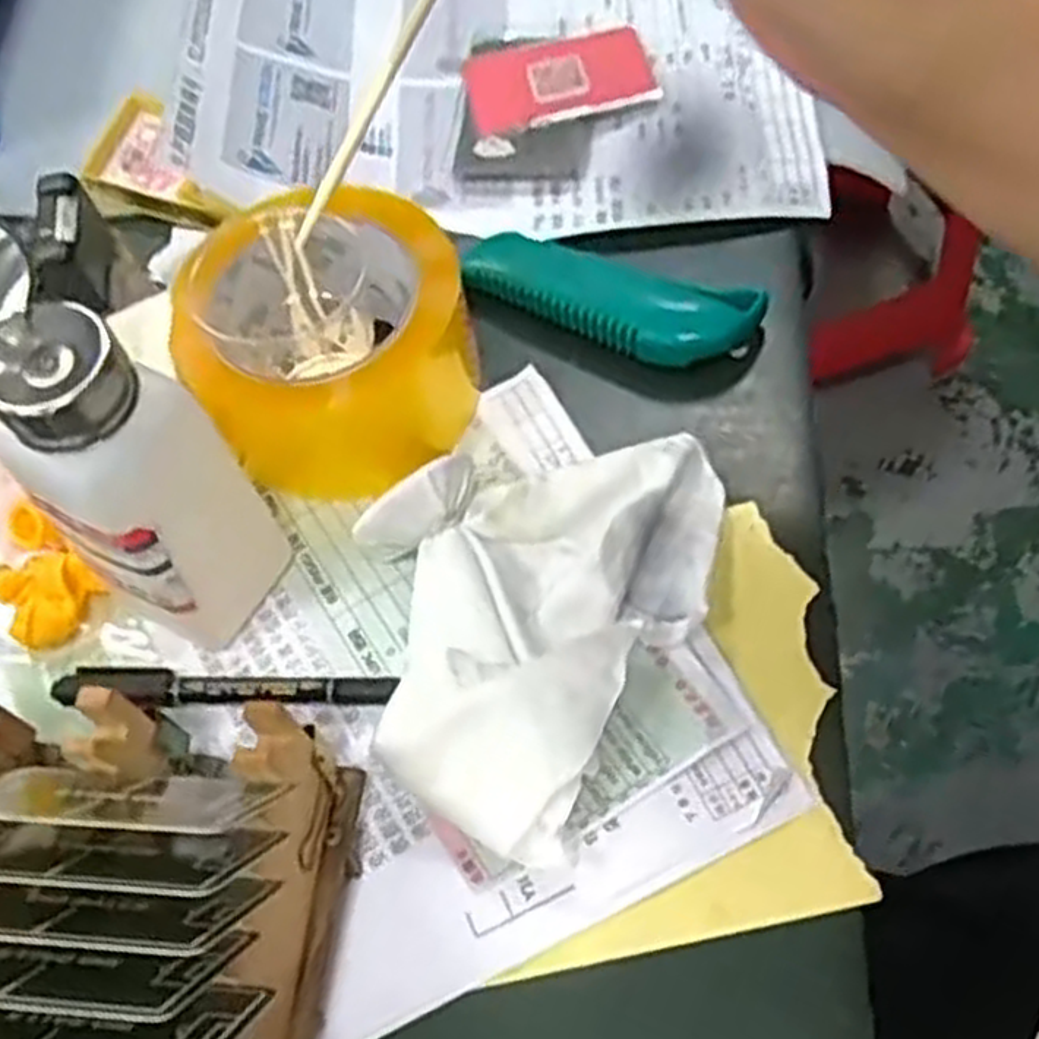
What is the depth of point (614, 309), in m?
0.42
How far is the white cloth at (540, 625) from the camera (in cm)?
36.4
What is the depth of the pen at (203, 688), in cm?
37.7
